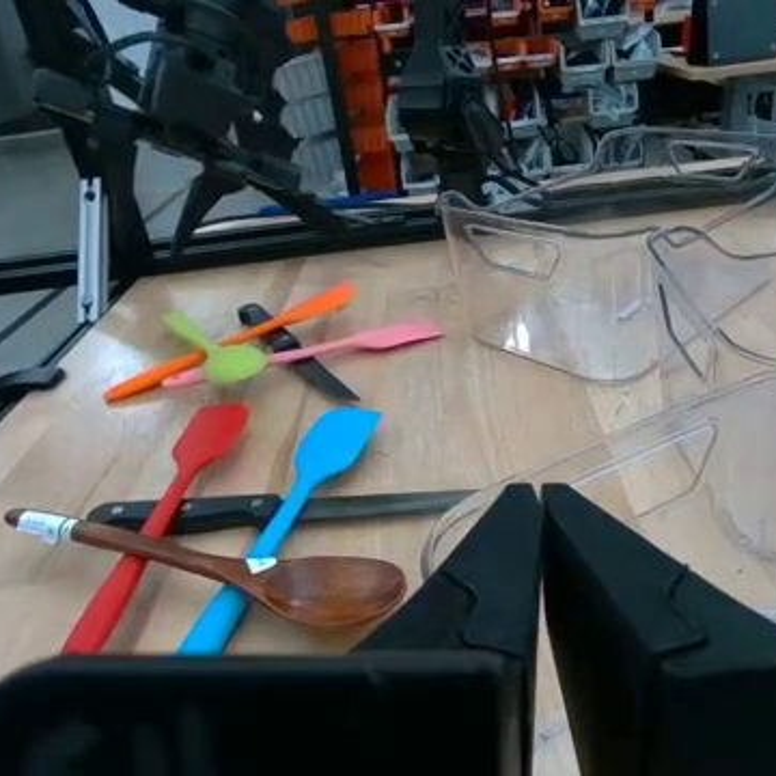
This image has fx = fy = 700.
1. Would the tool's pointing direction hit within 50 millimetres of the pink utensil at x=399, y=335? Reply YES or NO.
NO
2. From the tips of the fingers, how far forward along the approach axis is the pink utensil at x=399, y=335? (in millimetres) Digits only.
428
3. Give the fingertip-relative position of the brown wooden spoon, gripper frame. (in millimetres)
71 left, 128 down, 151 forward
4. Camera-to-red utensil at x=216, y=423 range? (in millimetres) Digits only.
431
5. Horizontal alignment with the red utensil at x=216, y=423 requires moving which way, left or right?
left
